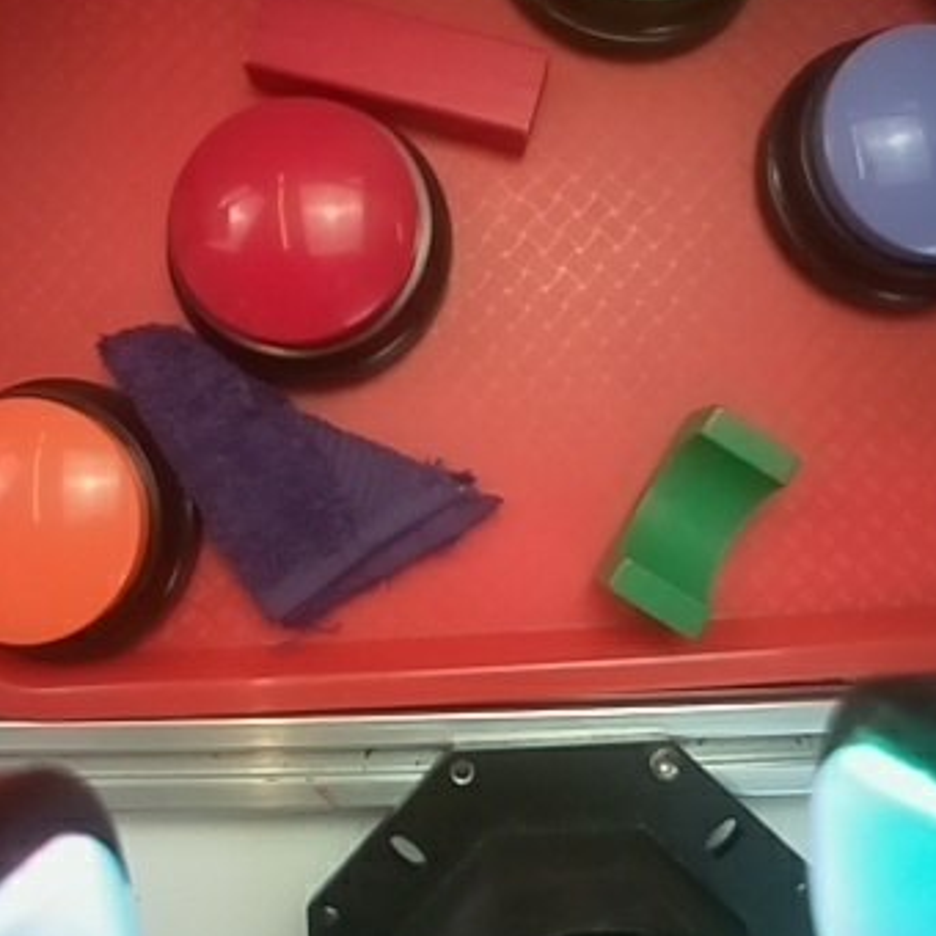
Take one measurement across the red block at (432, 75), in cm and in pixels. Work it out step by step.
Physical size ≈ 9.1 cm
Edges: (250, 26), (537, 104)
Apparent size = √((537 - 250)² + (104 - 26)²) = 297 px
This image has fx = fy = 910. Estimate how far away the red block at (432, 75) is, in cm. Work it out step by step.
Distance = focal length × physical size / apparent size = 910 × 9.1 / 297 = 27.9 cm
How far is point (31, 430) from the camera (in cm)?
24.8
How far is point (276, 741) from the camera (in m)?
0.275
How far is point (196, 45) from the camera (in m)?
0.285
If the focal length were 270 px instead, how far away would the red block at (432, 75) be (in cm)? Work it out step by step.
Distance = focal length × physical size / apparent size = 270 × 9.1 / 297 = 8.3 cm
